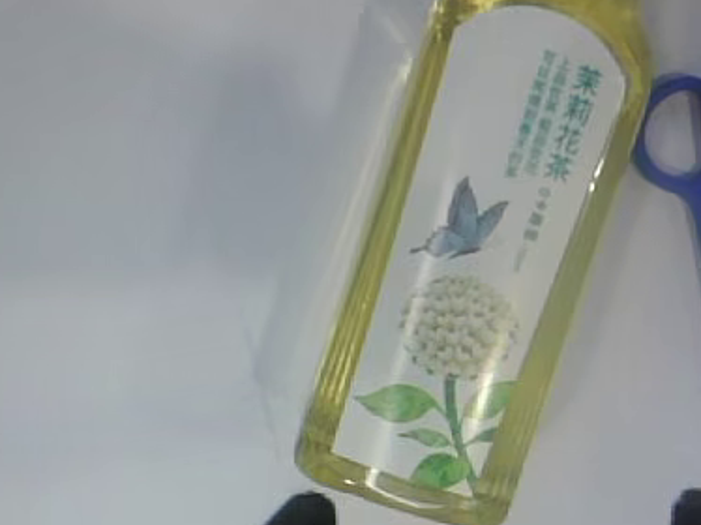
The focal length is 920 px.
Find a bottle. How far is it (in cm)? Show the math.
Position in the image: (527, 90)
Opposite edges: (389, 156), (602, 222)
Apparent size = sqrt((602 - 389)^2 + (222 - 156)^2) = 223 px
Real size ≈ 5.5 cm
Depth = focal length * real size / apparent size = 920 * 5.5 / 223 = 22.7 cm
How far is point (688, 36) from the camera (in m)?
0.281
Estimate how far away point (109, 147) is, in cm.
27.4
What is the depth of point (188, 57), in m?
0.273
